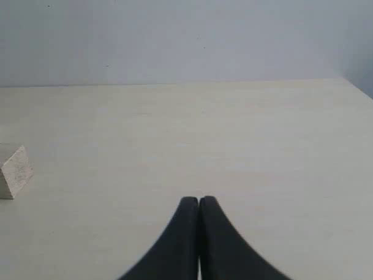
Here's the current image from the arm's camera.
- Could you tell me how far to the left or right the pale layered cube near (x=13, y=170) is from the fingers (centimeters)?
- Left 22.4 cm.
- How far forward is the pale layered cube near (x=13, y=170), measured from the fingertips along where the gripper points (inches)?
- About 9.4 in.
